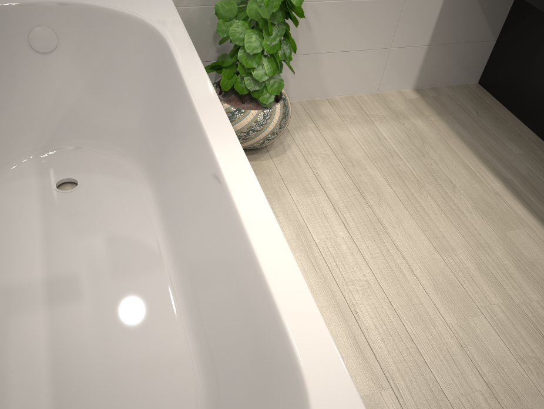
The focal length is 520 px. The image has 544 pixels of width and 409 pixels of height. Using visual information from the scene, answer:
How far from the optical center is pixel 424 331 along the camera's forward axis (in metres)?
1.88

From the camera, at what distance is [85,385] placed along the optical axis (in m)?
1.54

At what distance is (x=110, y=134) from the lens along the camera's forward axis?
225cm

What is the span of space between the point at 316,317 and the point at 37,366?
98 cm

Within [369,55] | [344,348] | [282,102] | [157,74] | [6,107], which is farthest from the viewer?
[369,55]

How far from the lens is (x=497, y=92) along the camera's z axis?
309 centimetres

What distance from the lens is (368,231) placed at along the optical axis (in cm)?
220

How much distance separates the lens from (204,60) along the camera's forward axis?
2470mm

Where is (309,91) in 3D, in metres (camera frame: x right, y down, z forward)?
(0.20, -0.62, 2.82)

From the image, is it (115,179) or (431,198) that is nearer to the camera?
(115,179)

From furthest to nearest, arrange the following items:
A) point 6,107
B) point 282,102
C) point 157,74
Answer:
point 282,102
point 6,107
point 157,74

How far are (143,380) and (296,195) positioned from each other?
105 cm

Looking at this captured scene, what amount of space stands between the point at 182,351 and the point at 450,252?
1.17 m

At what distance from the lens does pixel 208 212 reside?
147 cm

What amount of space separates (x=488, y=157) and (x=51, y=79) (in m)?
2.11

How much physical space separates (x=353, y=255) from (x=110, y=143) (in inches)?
45.5

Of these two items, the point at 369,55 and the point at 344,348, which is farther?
the point at 369,55

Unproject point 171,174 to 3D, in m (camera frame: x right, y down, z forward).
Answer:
(-0.37, -0.11, 1.89)

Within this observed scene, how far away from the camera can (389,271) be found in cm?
205

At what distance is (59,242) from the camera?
191 centimetres

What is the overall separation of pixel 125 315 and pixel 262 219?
0.75 meters

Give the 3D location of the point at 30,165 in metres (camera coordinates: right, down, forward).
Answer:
(-1.03, -0.17, 2.19)

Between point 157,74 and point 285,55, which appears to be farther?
point 285,55
